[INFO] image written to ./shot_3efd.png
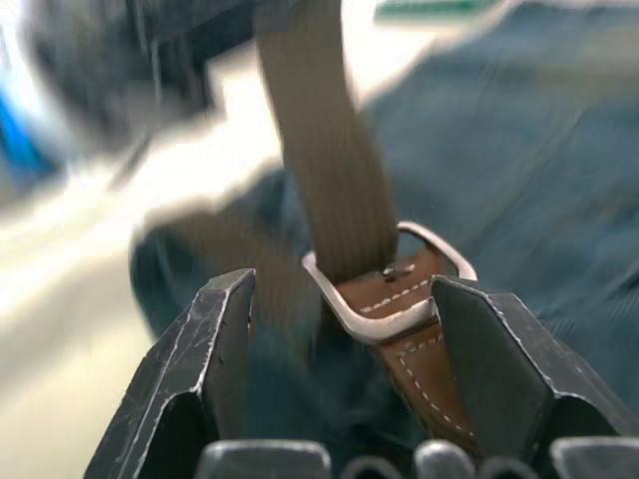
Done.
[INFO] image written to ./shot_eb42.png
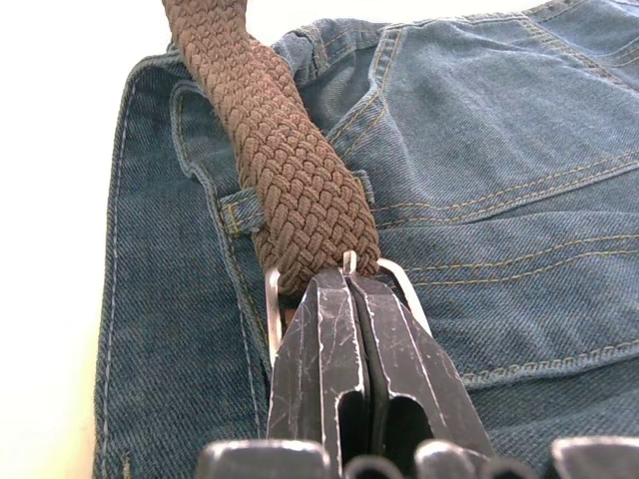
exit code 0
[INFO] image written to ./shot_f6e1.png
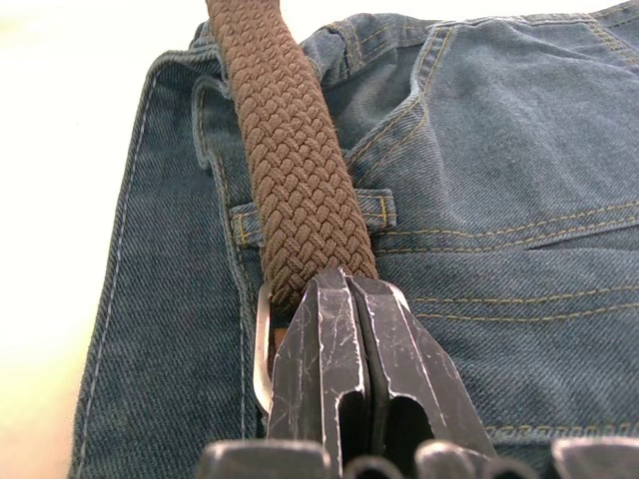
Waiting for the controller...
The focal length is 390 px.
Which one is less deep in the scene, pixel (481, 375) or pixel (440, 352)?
Pixel (440, 352)
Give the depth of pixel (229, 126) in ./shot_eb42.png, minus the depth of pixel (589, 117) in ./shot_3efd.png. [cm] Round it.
-11 centimeters
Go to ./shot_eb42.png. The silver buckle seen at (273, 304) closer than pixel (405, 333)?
No
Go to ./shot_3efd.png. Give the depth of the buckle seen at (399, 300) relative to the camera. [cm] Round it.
About 10 centimeters
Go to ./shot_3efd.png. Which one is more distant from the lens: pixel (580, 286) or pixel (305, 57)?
Pixel (580, 286)
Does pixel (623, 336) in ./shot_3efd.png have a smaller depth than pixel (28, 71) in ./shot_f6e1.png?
Yes
